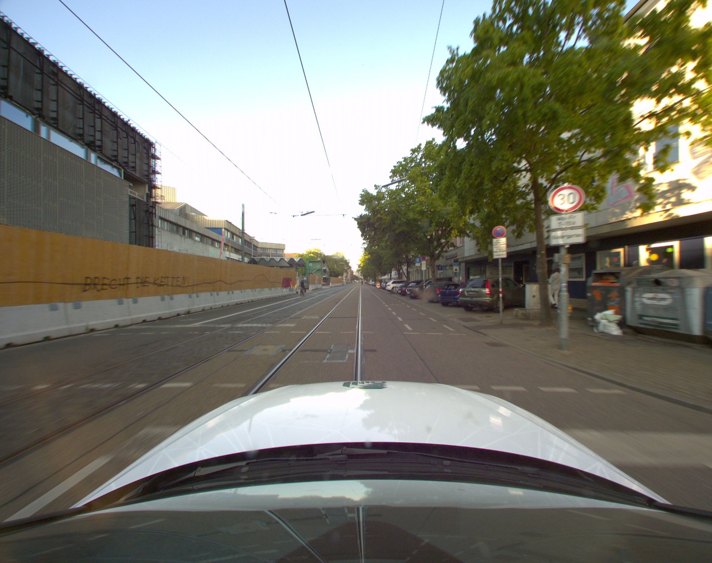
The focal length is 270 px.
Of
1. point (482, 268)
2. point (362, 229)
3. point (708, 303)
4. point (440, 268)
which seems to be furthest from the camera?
point (440, 268)

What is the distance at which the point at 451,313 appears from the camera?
515 inches

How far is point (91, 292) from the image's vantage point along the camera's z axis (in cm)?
875

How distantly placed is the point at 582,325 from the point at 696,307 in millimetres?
3007

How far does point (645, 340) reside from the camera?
6266 mm

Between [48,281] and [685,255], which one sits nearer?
[48,281]

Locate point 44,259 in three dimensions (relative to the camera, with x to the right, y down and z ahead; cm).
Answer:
(-881, -55, 741)

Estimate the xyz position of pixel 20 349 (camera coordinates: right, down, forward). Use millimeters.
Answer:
(-8467, 1699, 6619)

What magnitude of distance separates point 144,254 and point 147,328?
3.35 m

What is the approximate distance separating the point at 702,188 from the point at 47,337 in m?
19.6

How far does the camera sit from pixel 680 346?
566 centimetres

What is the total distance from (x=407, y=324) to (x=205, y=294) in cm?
1192

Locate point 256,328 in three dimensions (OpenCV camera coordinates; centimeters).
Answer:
(-350, 159, 888)

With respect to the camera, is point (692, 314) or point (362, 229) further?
point (362, 229)

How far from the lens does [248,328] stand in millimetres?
8734

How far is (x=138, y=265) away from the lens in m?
10.4

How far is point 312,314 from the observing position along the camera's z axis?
12391 mm

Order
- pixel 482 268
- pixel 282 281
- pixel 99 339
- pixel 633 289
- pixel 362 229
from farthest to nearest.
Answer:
pixel 282 281
pixel 482 268
pixel 362 229
pixel 99 339
pixel 633 289

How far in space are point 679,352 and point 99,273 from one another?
15.6m

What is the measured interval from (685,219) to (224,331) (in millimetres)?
14261

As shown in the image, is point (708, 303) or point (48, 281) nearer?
point (708, 303)

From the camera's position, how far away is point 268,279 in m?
25.5

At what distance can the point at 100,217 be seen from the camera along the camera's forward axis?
26188 mm
